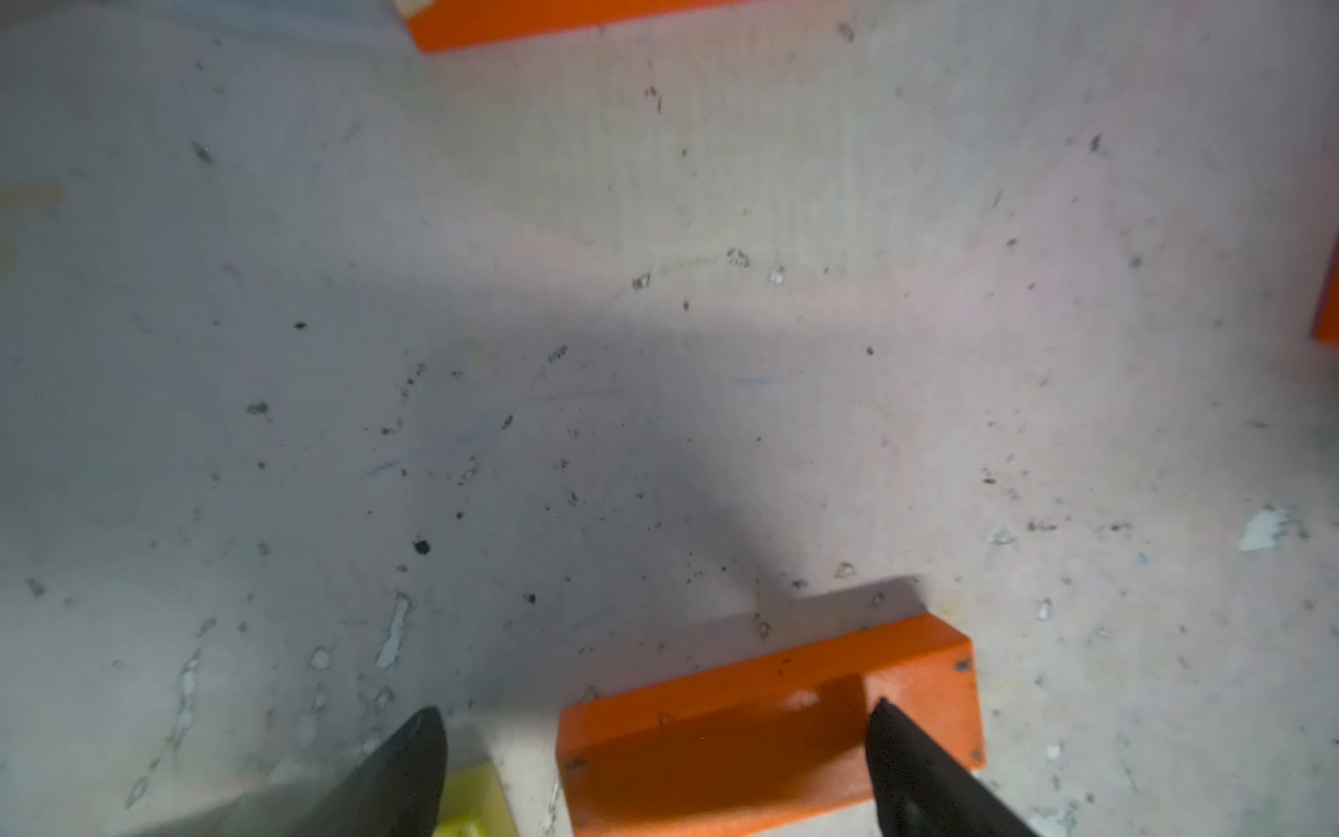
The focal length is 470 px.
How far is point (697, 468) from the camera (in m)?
0.102
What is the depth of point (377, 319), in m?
0.093
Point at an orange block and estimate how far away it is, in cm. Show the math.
Position in the image: (727, 751)
Edges: (565, 794), (976, 688)
Size in pixels = √((976 - 565)² + (794 - 688)²) = 424 px
Real size ≈ 8.7 cm
Depth = focal length × real size / size in pixels = 470 × 8.7 / 424 = 9.6 cm
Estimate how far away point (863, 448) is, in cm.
10.5
